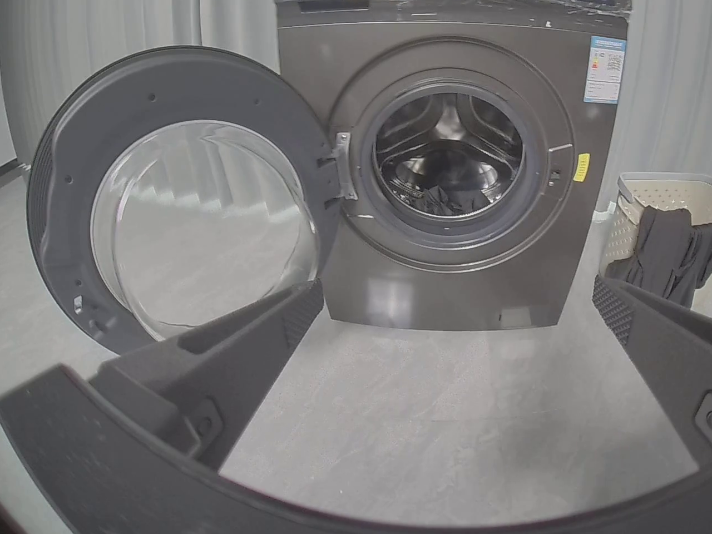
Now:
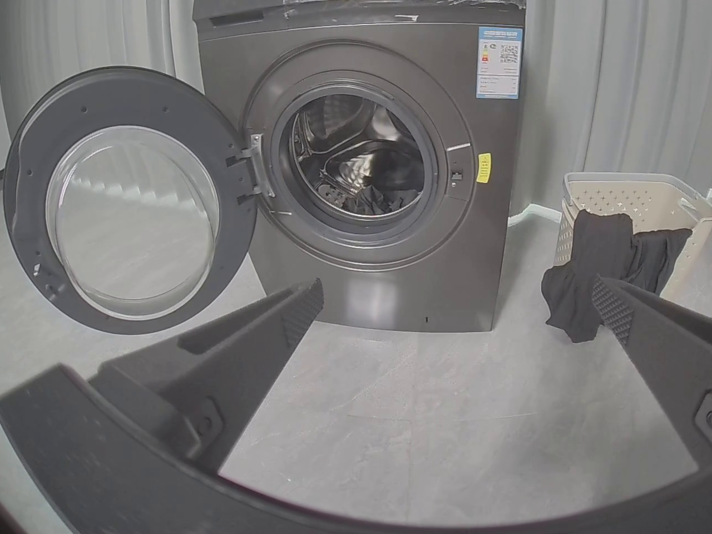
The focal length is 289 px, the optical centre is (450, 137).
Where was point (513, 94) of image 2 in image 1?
[614, 99]
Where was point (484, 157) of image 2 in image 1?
[583, 157]
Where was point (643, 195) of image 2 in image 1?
[683, 193]
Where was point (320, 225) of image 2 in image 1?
[403, 227]
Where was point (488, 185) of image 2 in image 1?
[583, 184]
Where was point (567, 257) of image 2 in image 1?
[625, 251]
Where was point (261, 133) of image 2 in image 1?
[349, 132]
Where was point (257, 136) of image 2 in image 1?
[345, 134]
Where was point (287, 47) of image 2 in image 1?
[395, 40]
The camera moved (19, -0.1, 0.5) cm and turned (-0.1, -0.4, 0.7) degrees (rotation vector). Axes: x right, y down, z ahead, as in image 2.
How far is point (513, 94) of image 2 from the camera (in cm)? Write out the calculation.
Match in image 1: (614, 99)
Lens distortion: too large to triangulate
Depth ≈ 46.5 cm
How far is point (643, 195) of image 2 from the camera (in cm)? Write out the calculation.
Match in image 1: (683, 193)
Lens distortion: too large to triangulate
Depth ≈ 78.7 cm
